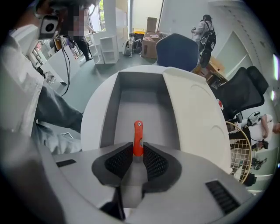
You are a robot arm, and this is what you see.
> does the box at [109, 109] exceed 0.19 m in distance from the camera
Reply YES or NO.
NO
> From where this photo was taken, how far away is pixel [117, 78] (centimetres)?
About 13.1 cm.
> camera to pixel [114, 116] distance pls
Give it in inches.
Roughly 5.1 in from the viewpoint.
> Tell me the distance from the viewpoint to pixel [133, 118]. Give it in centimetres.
I'd say 14.6 cm.
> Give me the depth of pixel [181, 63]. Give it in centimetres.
It's about 49.7 cm away.
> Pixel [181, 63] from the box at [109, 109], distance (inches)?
I'd say 30.0 in.
